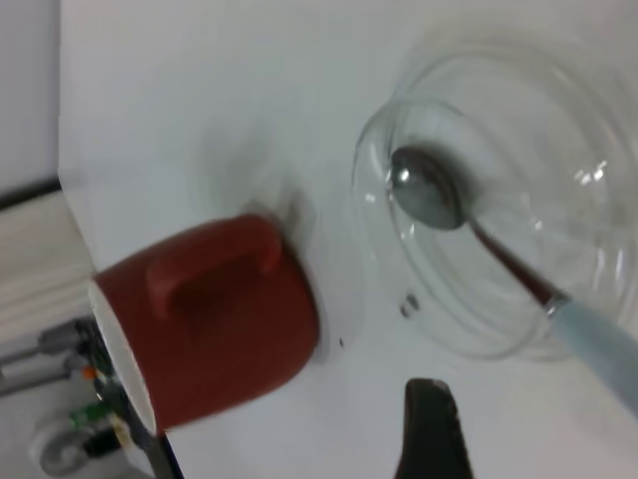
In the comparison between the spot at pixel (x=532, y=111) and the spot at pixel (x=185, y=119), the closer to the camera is the spot at pixel (x=532, y=111).
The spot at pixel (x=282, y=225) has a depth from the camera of 0.32 meters.
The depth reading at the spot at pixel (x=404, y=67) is 0.20 meters.
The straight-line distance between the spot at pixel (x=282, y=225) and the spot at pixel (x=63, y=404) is 3.05 meters.
